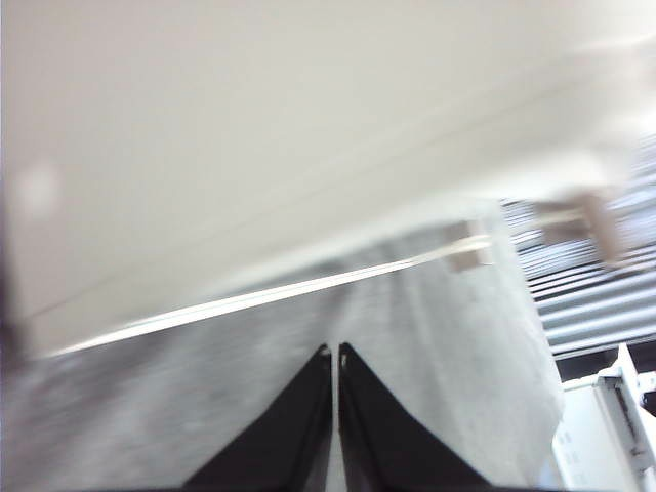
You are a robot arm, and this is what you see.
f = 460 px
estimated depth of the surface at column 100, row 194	14.8 centimetres
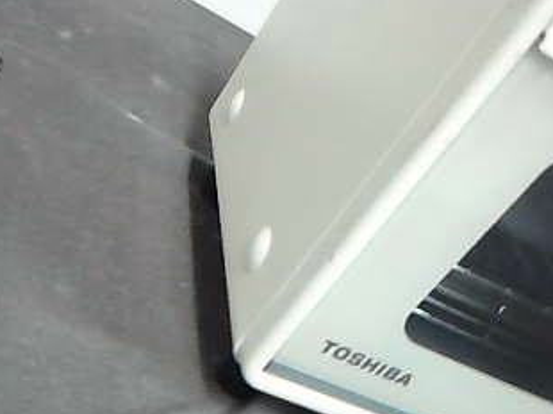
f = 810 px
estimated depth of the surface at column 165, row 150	45.8 centimetres
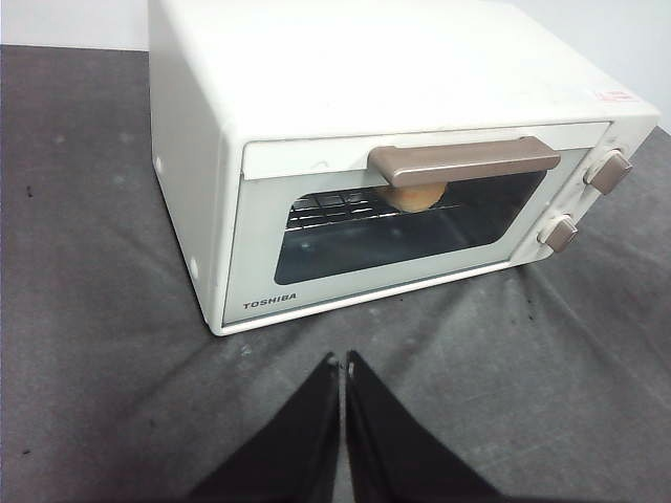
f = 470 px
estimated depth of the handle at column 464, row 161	28.4 centimetres
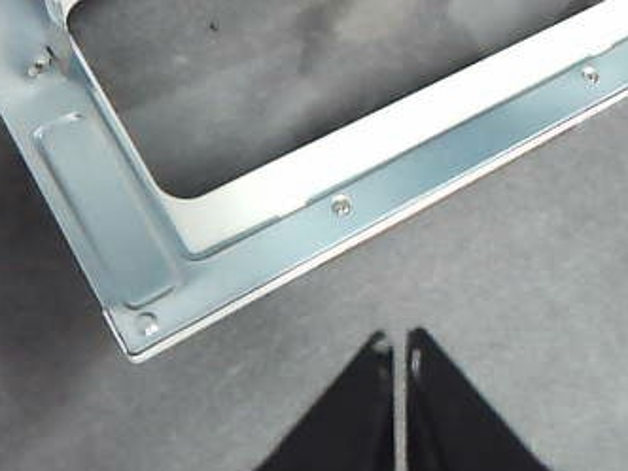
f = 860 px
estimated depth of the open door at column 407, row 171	30.8 centimetres
